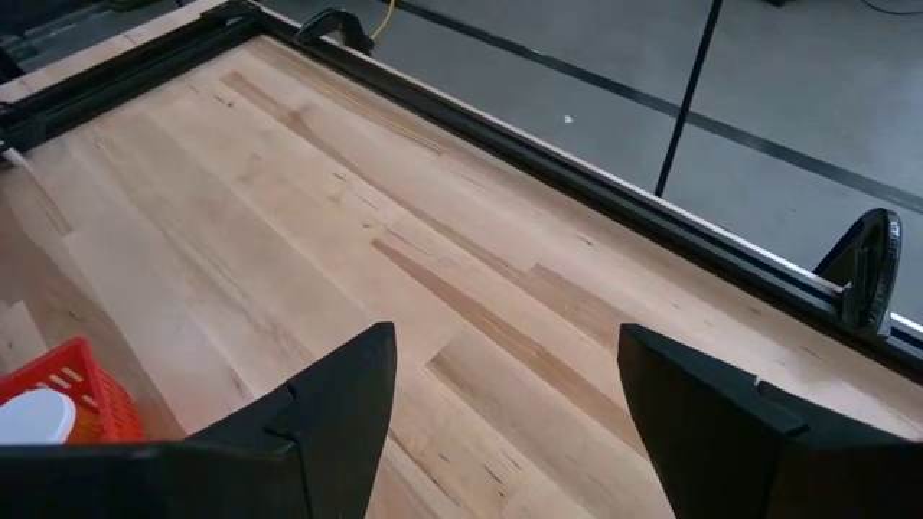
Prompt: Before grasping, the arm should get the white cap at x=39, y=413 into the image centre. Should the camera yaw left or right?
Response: left

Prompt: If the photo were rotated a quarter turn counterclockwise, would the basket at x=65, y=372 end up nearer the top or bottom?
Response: bottom

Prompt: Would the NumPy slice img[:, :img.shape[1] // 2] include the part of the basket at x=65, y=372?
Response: yes

